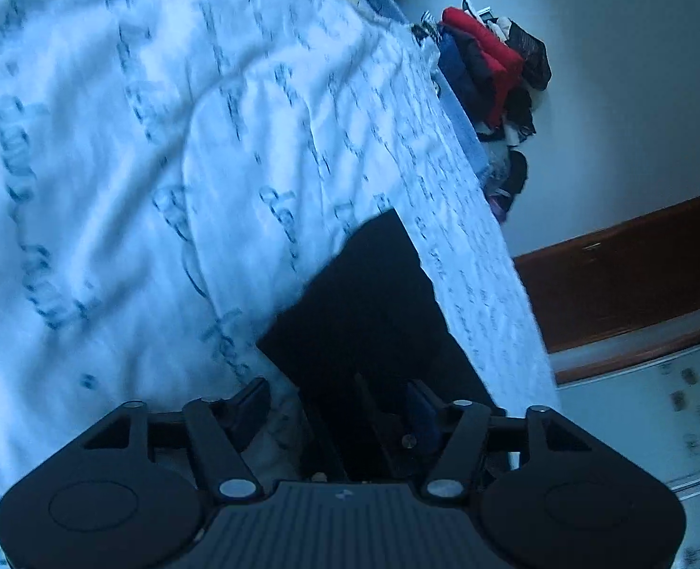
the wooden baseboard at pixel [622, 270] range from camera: 2066 millimetres.
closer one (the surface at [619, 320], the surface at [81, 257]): The surface at [81, 257].
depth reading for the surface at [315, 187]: 234 millimetres.
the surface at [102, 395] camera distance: 94 millimetres.
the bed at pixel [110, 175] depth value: 115 millimetres.
